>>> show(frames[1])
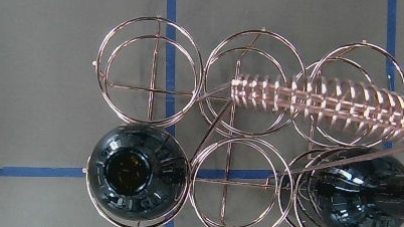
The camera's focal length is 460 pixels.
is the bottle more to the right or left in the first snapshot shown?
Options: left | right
left
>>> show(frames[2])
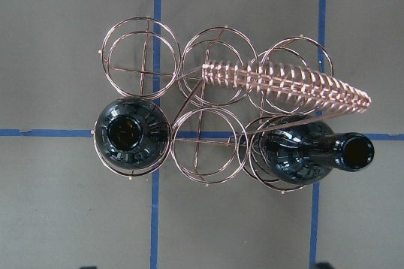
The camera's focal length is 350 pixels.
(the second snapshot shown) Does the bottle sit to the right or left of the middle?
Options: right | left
left
